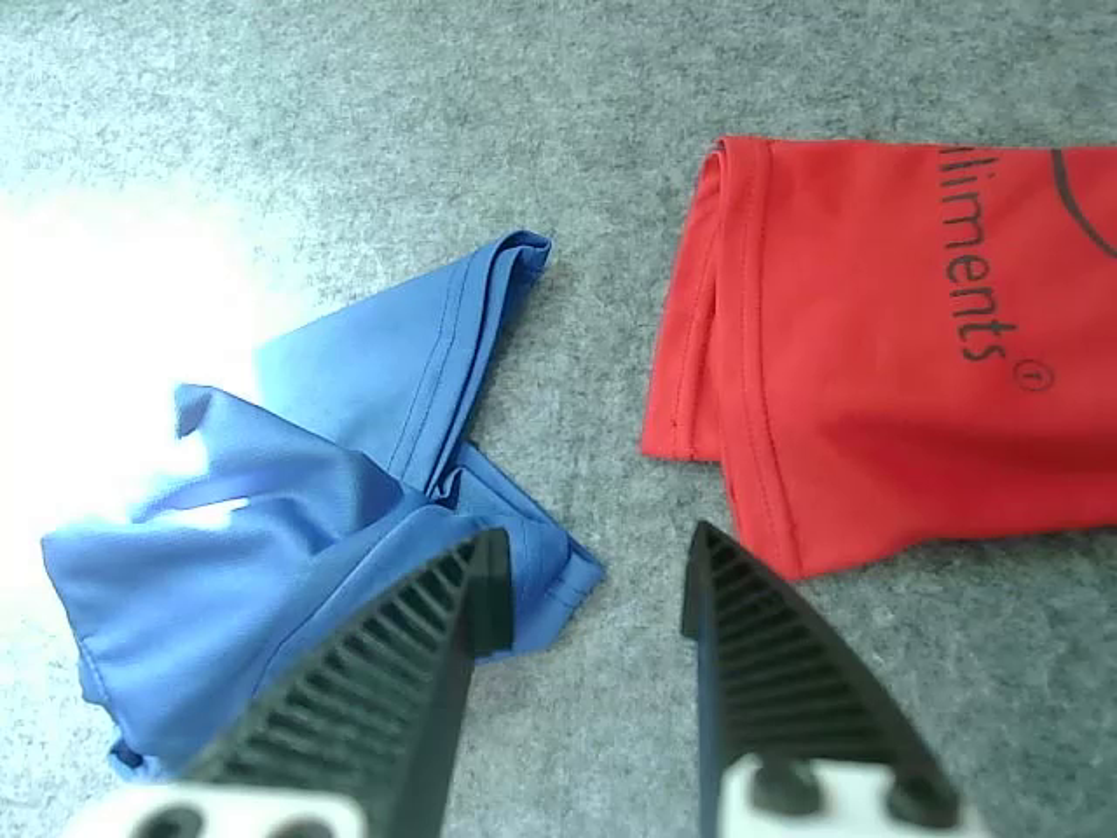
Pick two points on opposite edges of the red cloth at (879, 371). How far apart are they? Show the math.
Physical size ≈ 14.6 cm
Edges: (879, 145), (879, 557)
Size in the image = 557 − 145 = 412 px
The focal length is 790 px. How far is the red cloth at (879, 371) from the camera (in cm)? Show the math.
Depth = focal length × physical size ÷ size in the image = 790 × 14.6 ÷ 412 = 28.0 cm
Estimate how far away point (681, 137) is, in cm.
31.3
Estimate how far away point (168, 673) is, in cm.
25.7
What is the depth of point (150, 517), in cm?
26.3
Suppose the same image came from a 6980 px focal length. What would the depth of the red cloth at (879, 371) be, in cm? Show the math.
Depth = focal length × physical size ÷ size in the image = 6980 × 14.6 ÷ 412 = 247.3 cm
